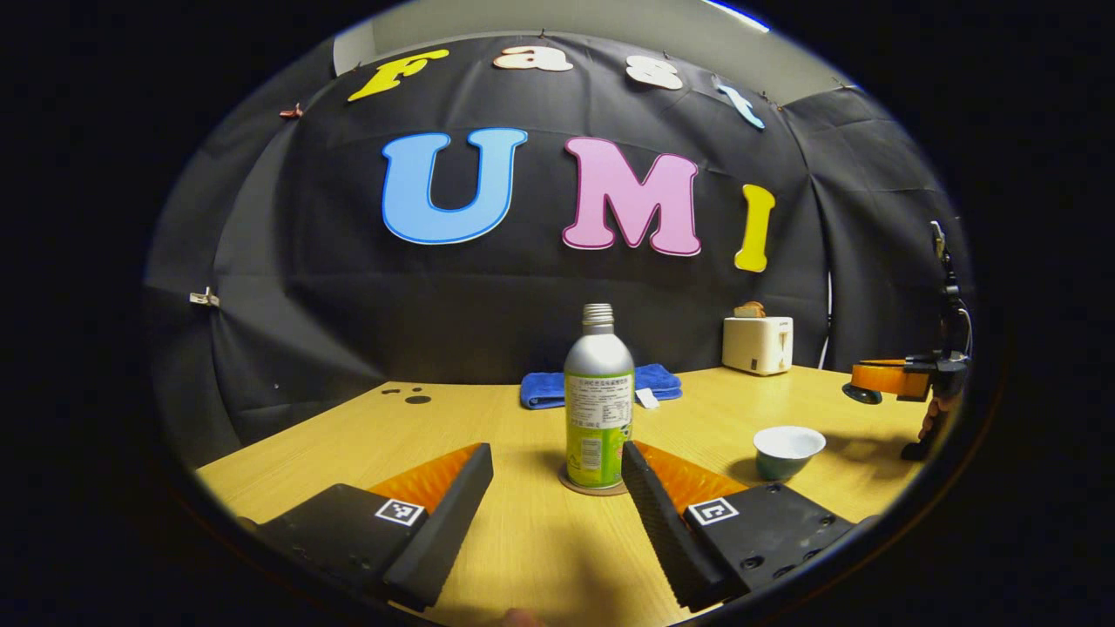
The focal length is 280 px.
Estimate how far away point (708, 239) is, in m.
0.660
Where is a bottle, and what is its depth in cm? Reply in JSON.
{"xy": [598, 362], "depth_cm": 22.9}
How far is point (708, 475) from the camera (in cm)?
9.2
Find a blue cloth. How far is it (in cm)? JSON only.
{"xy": [543, 384], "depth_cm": 57.6}
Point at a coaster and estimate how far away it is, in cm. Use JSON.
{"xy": [613, 490], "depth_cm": 22.1}
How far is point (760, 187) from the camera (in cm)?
65.5
